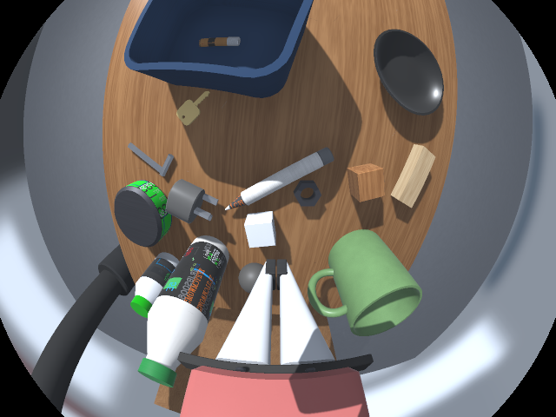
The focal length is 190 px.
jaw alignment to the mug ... 3.4 inches to the right / 0.6 inches down
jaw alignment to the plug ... 3.6 inches to the left / 1.9 inches up
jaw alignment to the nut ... 1.5 inches to the right / 1.5 inches up
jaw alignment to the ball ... 1.3 inches to the left / 1.9 inches down
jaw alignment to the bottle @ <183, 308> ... 3.0 inches to the left / 0.7 inches down
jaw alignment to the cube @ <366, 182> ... 3.6 inches to the right / 2.6 inches up
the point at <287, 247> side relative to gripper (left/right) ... Right
